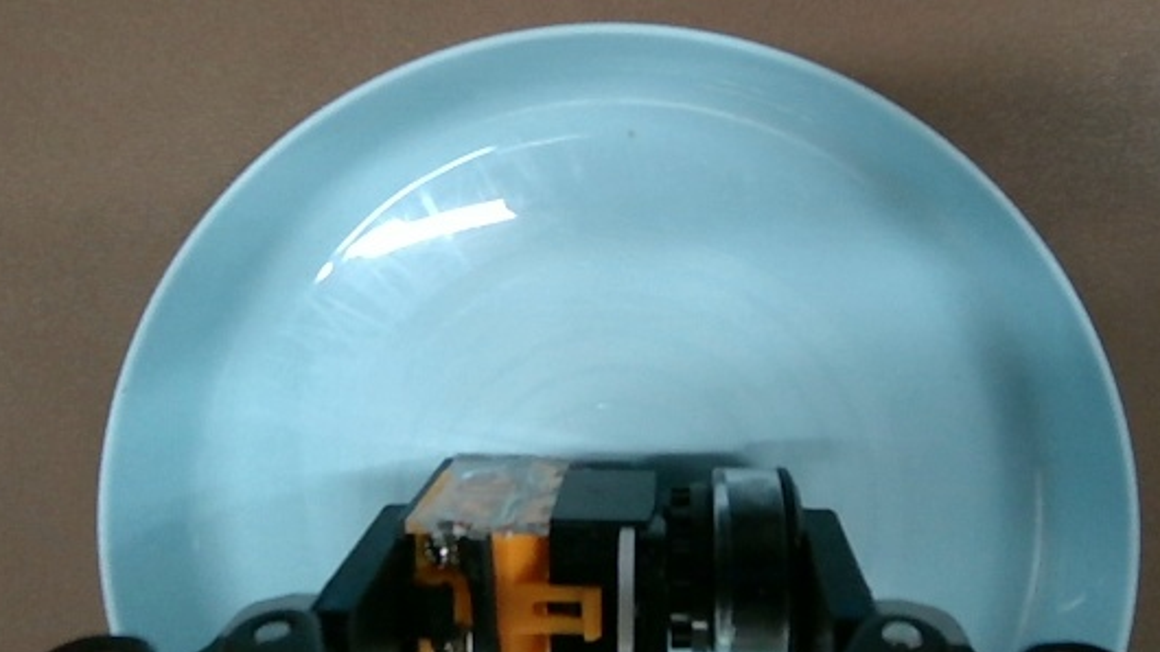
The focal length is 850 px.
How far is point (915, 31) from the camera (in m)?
0.161
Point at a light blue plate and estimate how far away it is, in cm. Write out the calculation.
Location: (602, 237)
Opposite edges: (135, 339), (1098, 345)
Apparent size = sqrt((1098 - 135)**2 + (345 - 339)**2) = 963 px
True size ~ 16.9 cm
Depth = focal length * true size / apparent size = 850 * 16.9 / 963 = 14.9 cm
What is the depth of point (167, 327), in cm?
14.8
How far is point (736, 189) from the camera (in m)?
0.156
